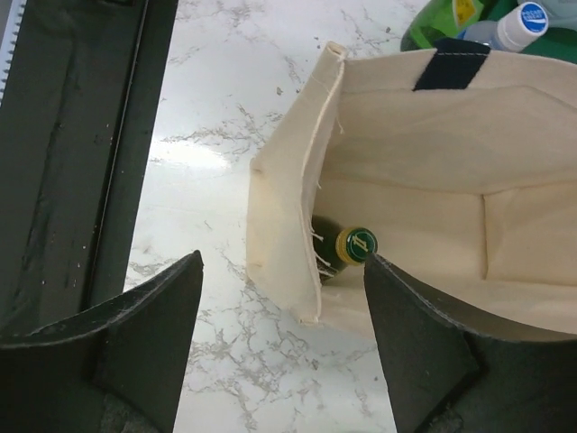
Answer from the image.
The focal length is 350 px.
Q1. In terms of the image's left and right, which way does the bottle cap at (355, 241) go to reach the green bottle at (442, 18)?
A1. right

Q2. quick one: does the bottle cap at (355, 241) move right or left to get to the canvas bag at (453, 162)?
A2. right

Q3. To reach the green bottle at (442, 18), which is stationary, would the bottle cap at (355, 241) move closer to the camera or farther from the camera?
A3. farther

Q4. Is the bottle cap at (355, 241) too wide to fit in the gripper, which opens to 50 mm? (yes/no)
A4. no

